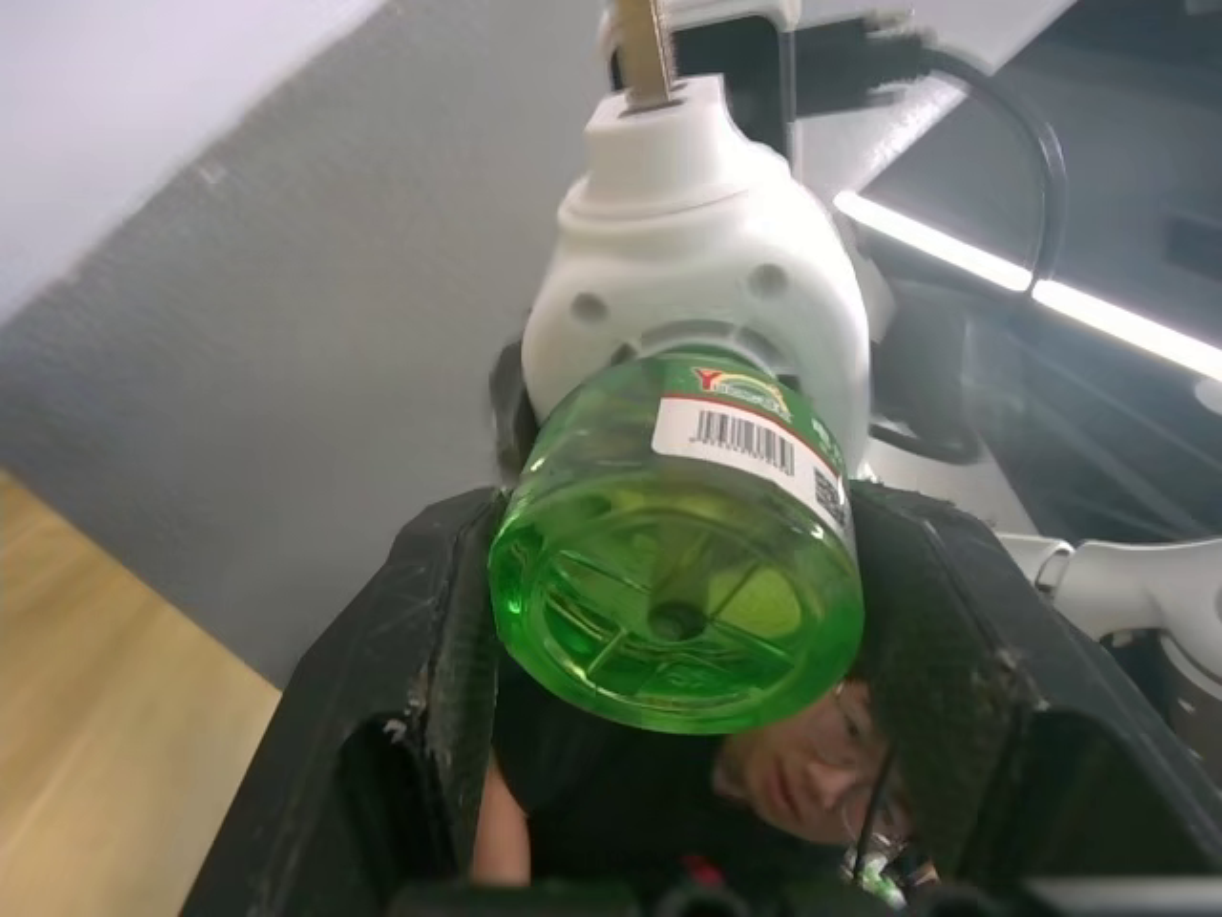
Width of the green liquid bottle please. 41 mm
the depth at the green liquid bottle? 83 mm
